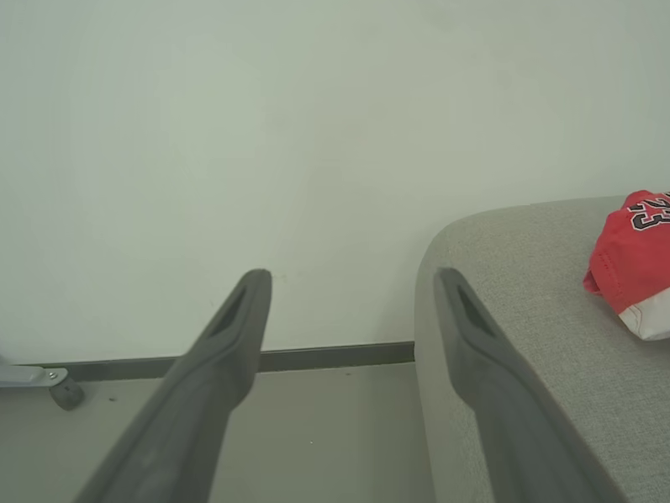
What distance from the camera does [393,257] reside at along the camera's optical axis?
0.69m

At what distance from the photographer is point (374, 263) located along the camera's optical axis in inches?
27.60

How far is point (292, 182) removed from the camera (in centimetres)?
64.5

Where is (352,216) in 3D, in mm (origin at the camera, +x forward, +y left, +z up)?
(661, -27, 55)

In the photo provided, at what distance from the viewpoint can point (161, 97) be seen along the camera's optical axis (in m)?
0.60

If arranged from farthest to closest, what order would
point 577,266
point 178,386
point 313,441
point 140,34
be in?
point 313,441, point 140,34, point 577,266, point 178,386

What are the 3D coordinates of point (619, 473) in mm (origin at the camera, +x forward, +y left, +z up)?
(214, -160, -125)

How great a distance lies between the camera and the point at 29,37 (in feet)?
1.90

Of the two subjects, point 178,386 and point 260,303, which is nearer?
point 178,386

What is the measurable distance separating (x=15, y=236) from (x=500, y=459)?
0.89 m

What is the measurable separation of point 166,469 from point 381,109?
1.871 feet

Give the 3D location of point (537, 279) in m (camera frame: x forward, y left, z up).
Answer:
(0.377, -0.190, -0.026)

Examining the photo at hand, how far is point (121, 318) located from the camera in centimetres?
81.5

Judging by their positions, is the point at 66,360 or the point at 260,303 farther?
the point at 66,360

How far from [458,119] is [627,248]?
34.4 centimetres

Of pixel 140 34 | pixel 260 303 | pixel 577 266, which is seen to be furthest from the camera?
pixel 140 34

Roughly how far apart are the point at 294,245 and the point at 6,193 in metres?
0.47

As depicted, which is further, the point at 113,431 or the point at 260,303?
the point at 113,431

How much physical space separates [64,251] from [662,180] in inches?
38.32

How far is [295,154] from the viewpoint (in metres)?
0.62

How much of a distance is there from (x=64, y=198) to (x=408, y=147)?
55.3 cm

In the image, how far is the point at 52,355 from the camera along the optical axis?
88.4 centimetres

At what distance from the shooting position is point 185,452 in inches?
2.57
